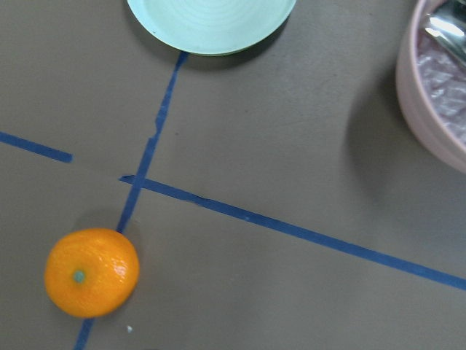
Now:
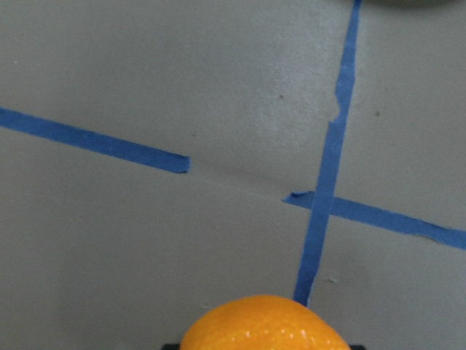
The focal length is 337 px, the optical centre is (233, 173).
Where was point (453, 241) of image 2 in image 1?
[207, 205]
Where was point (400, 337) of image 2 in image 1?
[168, 252]
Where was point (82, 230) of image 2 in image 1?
[17, 188]
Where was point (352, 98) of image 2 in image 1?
[164, 124]
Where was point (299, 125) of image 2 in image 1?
[132, 139]
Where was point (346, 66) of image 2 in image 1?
[163, 106]
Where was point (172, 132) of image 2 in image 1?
[65, 141]
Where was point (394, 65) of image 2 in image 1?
[191, 105]
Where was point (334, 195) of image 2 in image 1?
[145, 177]
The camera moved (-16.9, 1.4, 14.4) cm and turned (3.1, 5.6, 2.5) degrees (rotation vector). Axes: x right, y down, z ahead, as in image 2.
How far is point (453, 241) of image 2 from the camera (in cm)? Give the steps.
In image 1: (207, 205)
Lens distortion: small
Without the rotation = (207, 205) rotated by (-3.1, -5.6, -2.5) degrees = (175, 226)
Parallax in x = 175 - 453 = -278 px
Pixels from centre = 175 - 233 = -58 px
Depth = (focal length * move right - pixels from centre * move ahead) / parallax = (337 * (-16.9) - (-58) * 14.4) / (-278) = (-5695.3 - (-835.2)) / (-278) = -4860.1 / (-278) = 17.5 cm
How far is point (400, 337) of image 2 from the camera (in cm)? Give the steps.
In image 1: (168, 252)
Lens distortion: small
Without the rotation = (168, 252) rotated by (-3.1, -5.6, -2.5) degrees = (136, 277)
Parallax in x = 136 - 400 = -264 px
Pixels from centre = 136 - 233 = -97 px
Depth = (focal length * move right - pixels from centre * move ahead) / parallax = (337 * (-16.9) - (-97) * 14.4) / (-264) = (-5695.3 - (-1396.8)) / (-264) = -4298.5 / (-264) = 16.3 cm
